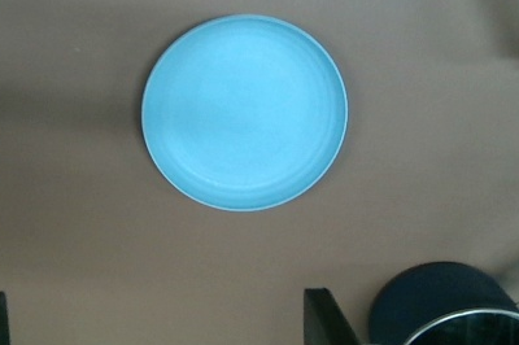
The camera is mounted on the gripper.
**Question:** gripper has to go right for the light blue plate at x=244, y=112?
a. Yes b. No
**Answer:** a

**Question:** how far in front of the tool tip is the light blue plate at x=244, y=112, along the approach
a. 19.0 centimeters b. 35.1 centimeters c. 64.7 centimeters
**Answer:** b

